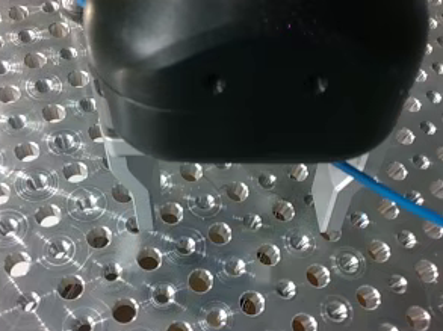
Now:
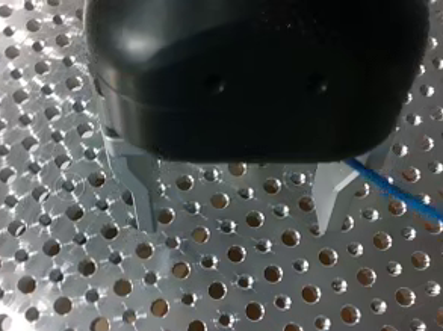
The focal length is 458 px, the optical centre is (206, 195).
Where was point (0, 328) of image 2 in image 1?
out of view
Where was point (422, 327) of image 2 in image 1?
out of view
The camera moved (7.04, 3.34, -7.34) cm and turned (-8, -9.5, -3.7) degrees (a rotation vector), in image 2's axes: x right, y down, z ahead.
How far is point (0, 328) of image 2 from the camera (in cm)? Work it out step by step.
Same point in image 1: out of view, so can't triangulate
Depth ≈ 21.3 cm
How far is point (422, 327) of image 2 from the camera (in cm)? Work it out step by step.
Same point in image 1: out of view, so can't triangulate
Depth ≈ 21.6 cm
